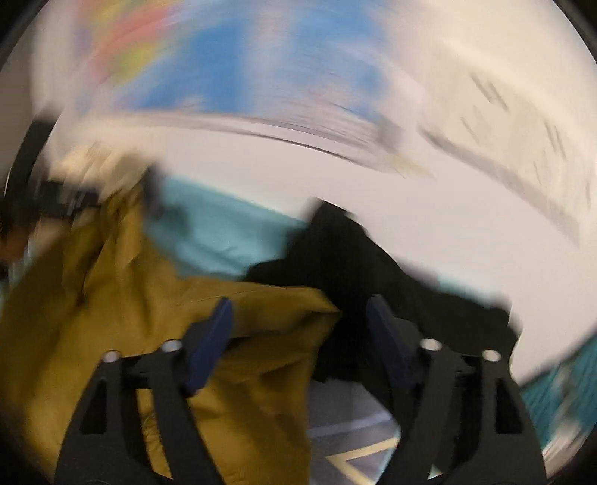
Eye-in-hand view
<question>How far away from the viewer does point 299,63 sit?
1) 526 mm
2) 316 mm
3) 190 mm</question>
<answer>3) 190 mm</answer>
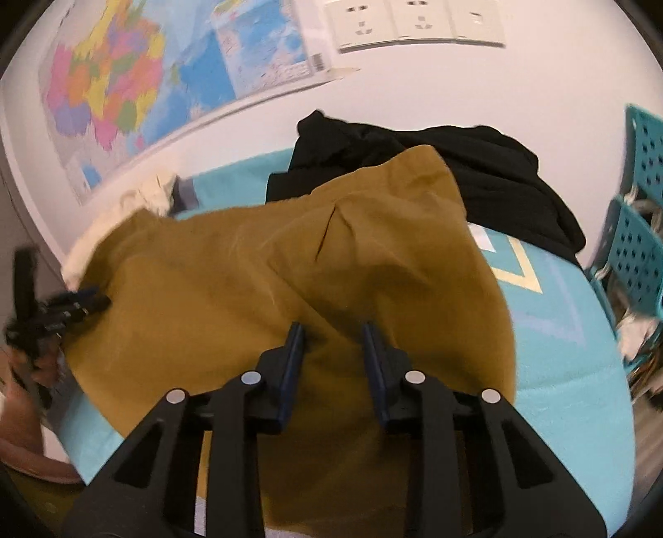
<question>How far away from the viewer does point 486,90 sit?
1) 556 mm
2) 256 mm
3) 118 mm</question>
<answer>2) 256 mm</answer>
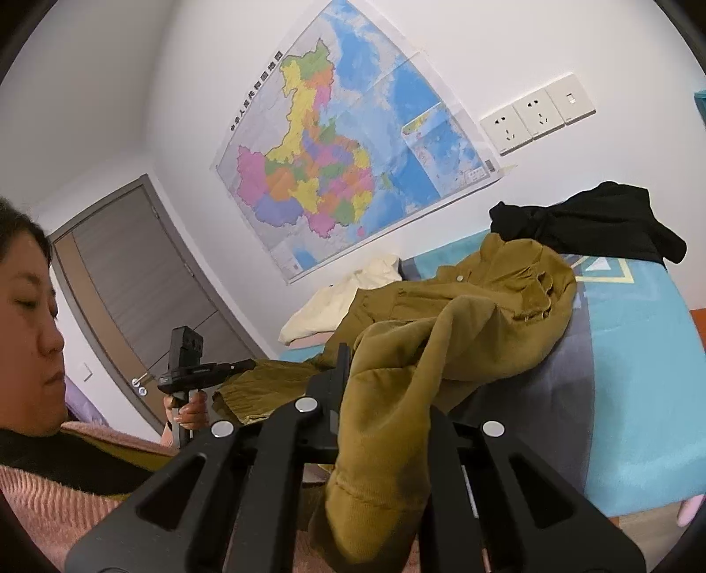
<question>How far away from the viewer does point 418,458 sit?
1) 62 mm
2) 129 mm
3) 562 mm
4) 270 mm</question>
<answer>1) 62 mm</answer>
